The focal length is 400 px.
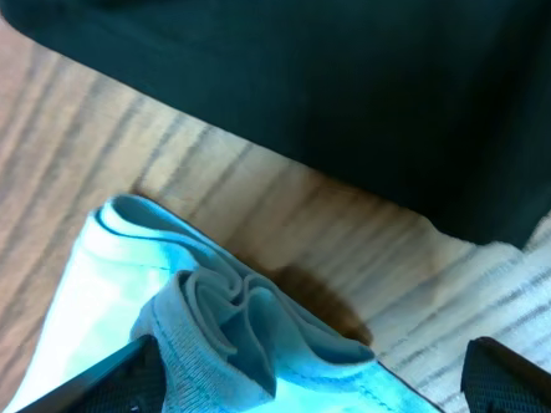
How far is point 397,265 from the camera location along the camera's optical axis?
10.9 centimetres

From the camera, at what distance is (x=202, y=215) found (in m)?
0.117

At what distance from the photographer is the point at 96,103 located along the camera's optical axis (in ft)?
0.375

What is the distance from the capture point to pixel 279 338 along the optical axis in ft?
0.349

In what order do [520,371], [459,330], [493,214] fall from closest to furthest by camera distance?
[520,371], [493,214], [459,330]

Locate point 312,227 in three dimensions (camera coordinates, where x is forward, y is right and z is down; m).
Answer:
(0.111, 0.010, 0.006)

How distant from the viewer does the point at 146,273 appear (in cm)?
11.6

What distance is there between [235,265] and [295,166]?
0.107 feet

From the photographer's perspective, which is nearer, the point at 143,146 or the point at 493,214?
the point at 493,214

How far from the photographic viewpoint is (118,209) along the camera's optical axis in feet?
0.366

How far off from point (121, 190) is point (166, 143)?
2.0cm

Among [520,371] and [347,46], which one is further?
[347,46]

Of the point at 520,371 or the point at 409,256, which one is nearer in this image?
the point at 520,371

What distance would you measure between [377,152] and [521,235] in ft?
0.136

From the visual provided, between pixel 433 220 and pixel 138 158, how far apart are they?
0.267 feet

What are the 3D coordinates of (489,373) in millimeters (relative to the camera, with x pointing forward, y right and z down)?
(78, 44, 34)

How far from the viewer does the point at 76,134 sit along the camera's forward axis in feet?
0.387

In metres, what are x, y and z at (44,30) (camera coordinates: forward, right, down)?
(0.106, -0.057, -0.044)

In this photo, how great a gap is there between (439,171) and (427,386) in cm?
6.7

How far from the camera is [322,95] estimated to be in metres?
0.099

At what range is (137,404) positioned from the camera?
0.084 metres

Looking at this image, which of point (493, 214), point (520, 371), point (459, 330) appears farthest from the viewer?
point (459, 330)

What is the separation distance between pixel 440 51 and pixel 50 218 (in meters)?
0.119
